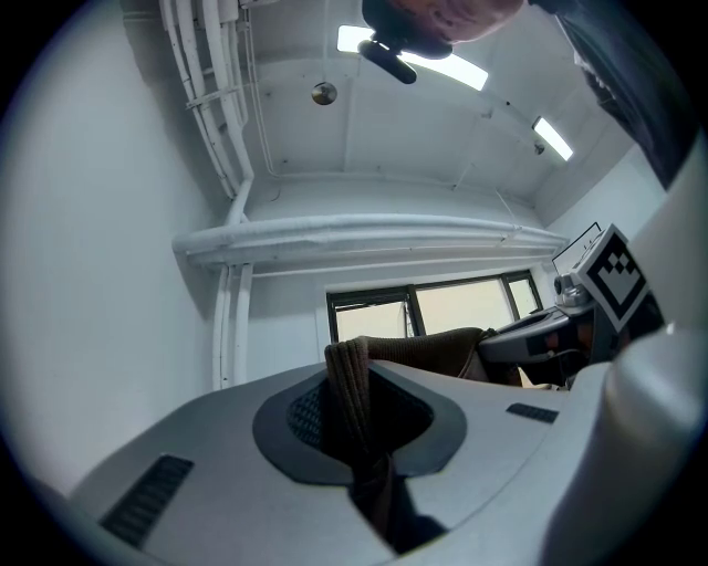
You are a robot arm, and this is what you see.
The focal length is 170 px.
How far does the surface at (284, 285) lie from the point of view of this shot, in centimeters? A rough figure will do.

About 143 cm.

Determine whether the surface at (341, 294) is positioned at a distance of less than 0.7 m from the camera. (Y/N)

N

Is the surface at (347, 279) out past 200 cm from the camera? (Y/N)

N

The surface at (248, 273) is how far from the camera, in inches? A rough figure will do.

It's about 48 in away.

